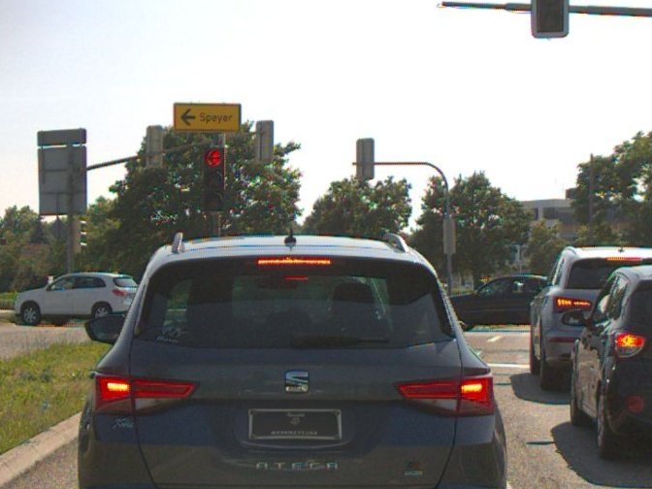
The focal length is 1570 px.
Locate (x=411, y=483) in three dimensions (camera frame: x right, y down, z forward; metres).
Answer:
(0.33, 0.87, 6.03)

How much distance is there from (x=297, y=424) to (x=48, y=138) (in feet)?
162

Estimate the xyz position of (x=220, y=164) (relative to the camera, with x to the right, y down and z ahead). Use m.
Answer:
(-4.69, -3.40, 69.63)

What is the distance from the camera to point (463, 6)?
91.2 ft

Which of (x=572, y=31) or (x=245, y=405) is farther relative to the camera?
(x=572, y=31)

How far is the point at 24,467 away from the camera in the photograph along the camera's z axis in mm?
11160

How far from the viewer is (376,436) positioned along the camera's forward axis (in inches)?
238

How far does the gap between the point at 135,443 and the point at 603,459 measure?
7035mm

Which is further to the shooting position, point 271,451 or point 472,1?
point 472,1

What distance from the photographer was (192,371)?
6.00 m

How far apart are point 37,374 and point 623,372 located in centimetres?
781

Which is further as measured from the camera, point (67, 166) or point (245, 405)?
point (67, 166)

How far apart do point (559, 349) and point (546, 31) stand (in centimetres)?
1021

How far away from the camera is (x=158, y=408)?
6.11m

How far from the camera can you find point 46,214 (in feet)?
179

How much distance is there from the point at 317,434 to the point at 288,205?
65579mm

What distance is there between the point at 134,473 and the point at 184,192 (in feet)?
207

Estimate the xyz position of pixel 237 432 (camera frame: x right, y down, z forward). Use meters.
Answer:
(-0.34, 0.68, 5.90)

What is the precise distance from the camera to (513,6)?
27675 mm

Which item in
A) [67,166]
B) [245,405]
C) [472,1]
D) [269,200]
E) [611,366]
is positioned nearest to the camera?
[245,405]

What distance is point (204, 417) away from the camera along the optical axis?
601cm

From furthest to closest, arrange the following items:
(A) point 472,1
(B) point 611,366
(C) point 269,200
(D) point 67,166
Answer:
(C) point 269,200 > (D) point 67,166 > (A) point 472,1 > (B) point 611,366

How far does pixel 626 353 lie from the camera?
1214 centimetres
